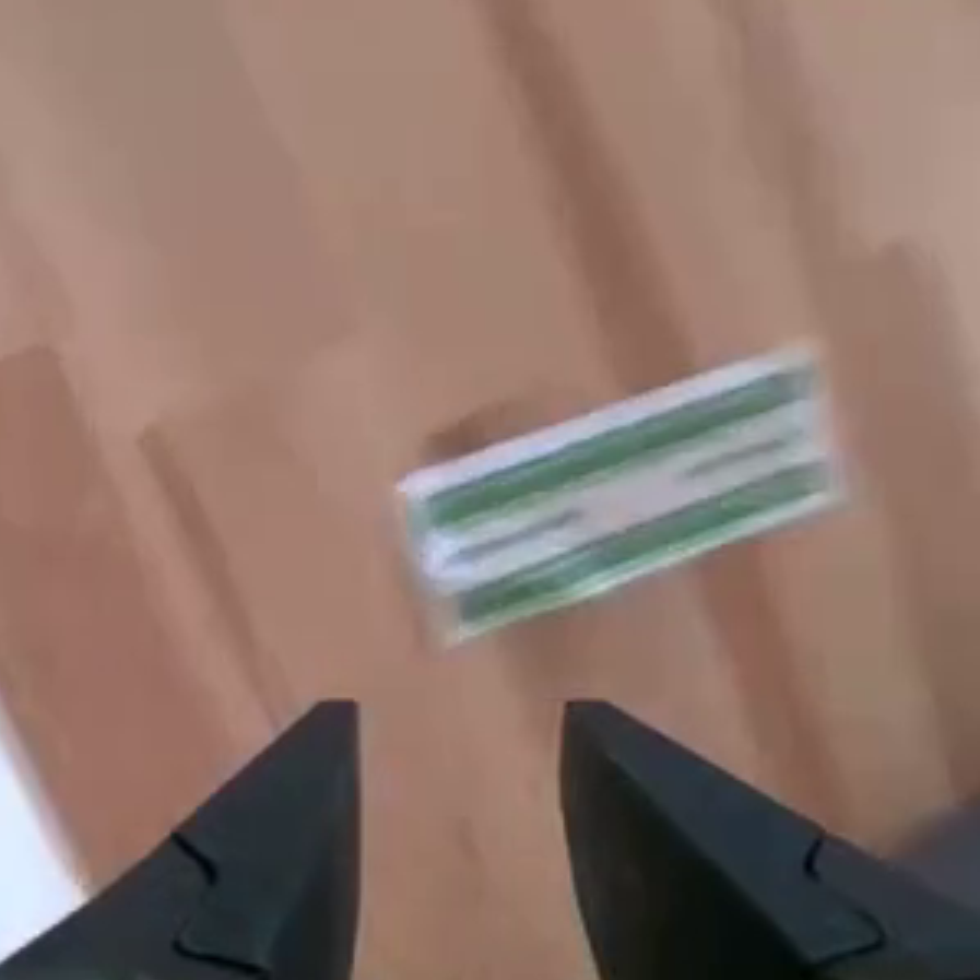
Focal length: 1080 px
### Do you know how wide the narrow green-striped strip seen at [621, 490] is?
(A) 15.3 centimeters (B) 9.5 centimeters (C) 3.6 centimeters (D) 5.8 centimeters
C

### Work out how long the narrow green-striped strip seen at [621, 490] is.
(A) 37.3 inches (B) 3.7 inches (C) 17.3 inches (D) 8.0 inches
B

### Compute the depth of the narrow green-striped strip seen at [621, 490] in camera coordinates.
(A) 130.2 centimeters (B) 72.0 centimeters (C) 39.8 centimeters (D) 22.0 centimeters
D

